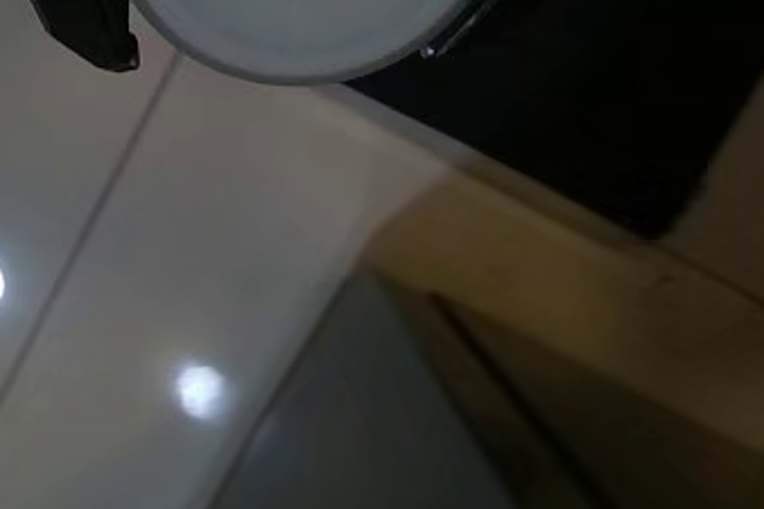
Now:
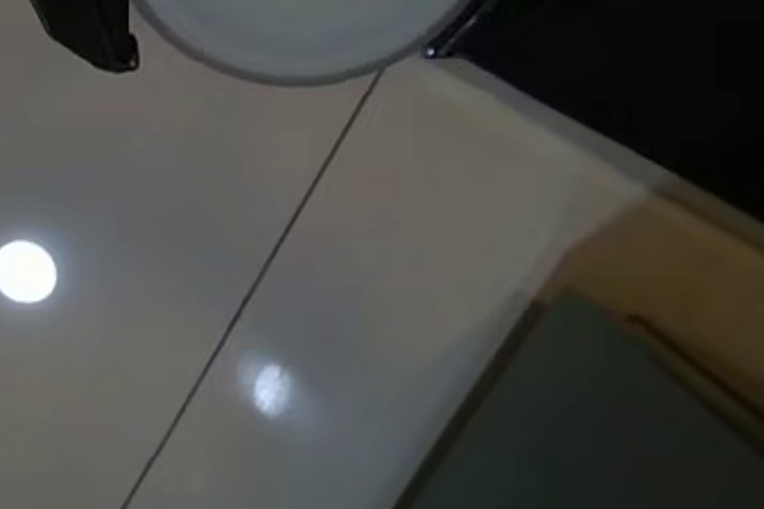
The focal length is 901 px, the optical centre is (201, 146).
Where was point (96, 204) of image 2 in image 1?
out of view
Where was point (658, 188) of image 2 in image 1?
[462, 166]
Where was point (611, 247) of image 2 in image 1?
[415, 226]
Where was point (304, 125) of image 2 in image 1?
[101, 113]
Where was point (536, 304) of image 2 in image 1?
[345, 284]
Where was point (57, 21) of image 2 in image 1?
on the gripper
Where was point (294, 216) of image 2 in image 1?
[98, 204]
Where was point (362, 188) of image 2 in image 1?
[164, 175]
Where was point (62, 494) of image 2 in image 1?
out of view
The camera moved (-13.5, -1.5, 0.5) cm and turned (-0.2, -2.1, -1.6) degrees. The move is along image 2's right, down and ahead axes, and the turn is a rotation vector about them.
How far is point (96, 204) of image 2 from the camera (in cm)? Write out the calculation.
Same point in image 1: out of view, so can't triangulate
Depth by eye ≈ 74.1 cm
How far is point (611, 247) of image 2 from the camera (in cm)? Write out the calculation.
Same point in image 1: (415, 226)
Lens distortion: small
With the camera's turn undone = (415, 226) rotated by (0.2, 2.1, 1.6) degrees = (448, 230)
Disparity in x = 448 - 611 = -163 px
Pixels from centre = 448 - 201 = 247 px
Depth = (focal length × move right - pixels from centre × move ahead) / disparity = (901 × (-13.5) - 247 × 0.5) / (-163) = (-12163.5 - 123.5) / (-163) = -12287 / (-163) = 75.4 cm
